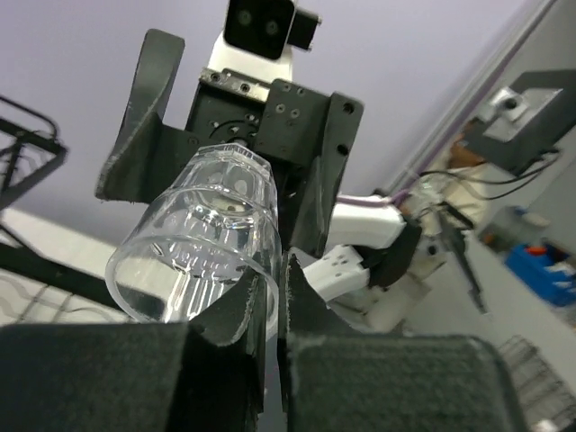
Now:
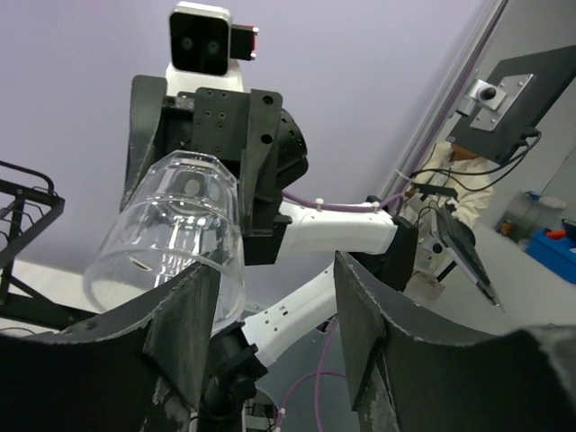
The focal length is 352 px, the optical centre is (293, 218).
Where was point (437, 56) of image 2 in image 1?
[466, 57]
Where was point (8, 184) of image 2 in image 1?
[8, 124]
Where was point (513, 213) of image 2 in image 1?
[497, 225]
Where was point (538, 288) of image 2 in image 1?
[511, 300]
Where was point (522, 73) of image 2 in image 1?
[549, 87]
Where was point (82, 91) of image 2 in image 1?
[95, 36]
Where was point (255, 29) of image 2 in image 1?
moved
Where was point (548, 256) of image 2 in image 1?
[525, 270]
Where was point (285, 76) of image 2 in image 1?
[311, 54]
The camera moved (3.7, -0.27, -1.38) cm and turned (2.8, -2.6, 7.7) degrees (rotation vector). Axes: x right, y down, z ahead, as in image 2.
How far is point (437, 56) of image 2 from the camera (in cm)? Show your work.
Same point in image 1: (466, 57)
Lens distortion: small
With the camera's turn undone = (466, 57) rotated by (-2.8, 2.6, -7.7) degrees = (460, 51)
Parallax in x = 460 - 437 = 23 px
Pixels from centre = 460 - 293 = 167 px
Depth = (focal length * move right - pixels from centre * move ahead) / parallax = (352 * 3.7 - 167 * (-1.38)) / 23 = (1302.4 - (-230.46)) / 23 = 1532.86 / 23 = 66.6 cm
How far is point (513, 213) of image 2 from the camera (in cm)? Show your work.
Same point in image 1: (497, 225)
Lens distortion: small
With the camera's turn undone = (497, 225) rotated by (-2.8, 2.6, -7.7) degrees = (519, 213)
Parallax in x = 519 - 513 = 6 px, too small to triangulate
Estimated depth ~ 269.3 cm
